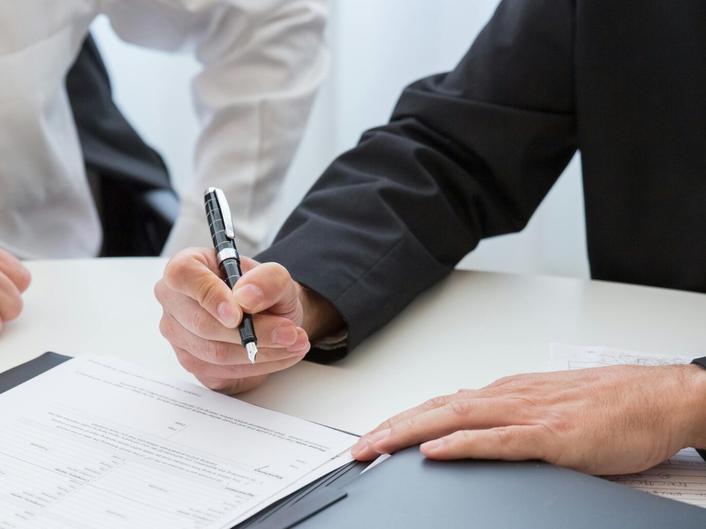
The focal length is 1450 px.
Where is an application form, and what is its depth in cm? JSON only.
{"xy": [33, 505], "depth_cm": 73.7}
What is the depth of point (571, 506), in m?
0.697
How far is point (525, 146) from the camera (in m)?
1.071
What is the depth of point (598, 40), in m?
1.054
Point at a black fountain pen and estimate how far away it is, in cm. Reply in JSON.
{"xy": [229, 258], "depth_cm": 86.6}
